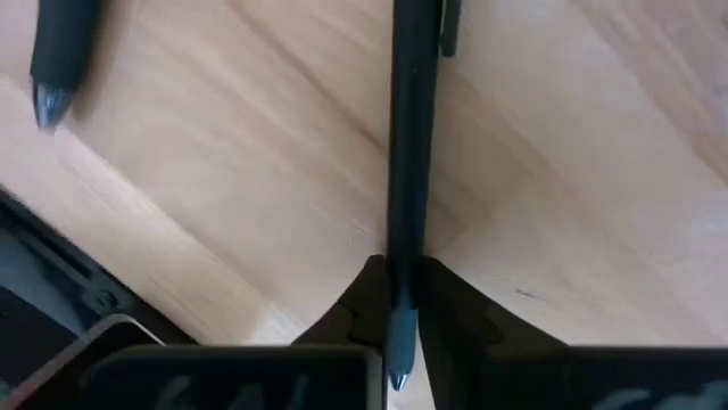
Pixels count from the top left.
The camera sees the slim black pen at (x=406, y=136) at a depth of 3.4 inches.
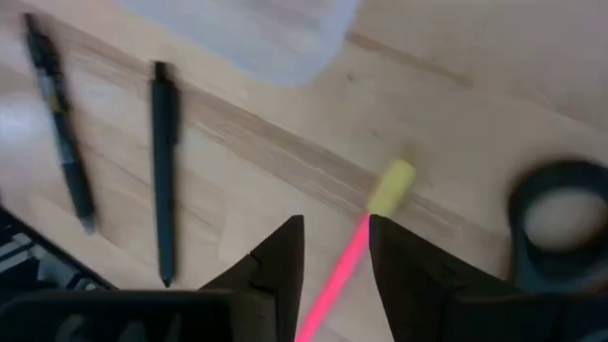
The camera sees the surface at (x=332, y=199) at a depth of 5.5 inches.
